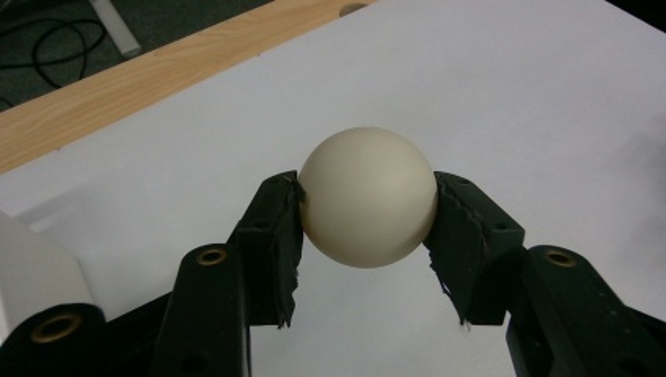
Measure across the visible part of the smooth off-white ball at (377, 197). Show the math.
Physical size ≈ 3.6 cm
Opposite edges: (305, 197), (435, 197)
Apparent size = 435 − 305 = 130 px
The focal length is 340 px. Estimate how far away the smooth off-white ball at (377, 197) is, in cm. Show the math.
Distance = focal length × physical size / apparent size = 340 × 3.6 / 130 = 9.4 cm
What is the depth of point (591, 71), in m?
0.36
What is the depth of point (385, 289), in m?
0.24
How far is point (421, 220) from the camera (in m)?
0.09
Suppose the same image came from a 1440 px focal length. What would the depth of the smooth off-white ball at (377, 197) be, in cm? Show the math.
Distance = focal length × physical size / apparent size = 1440 × 3.6 / 130 = 39.9 cm
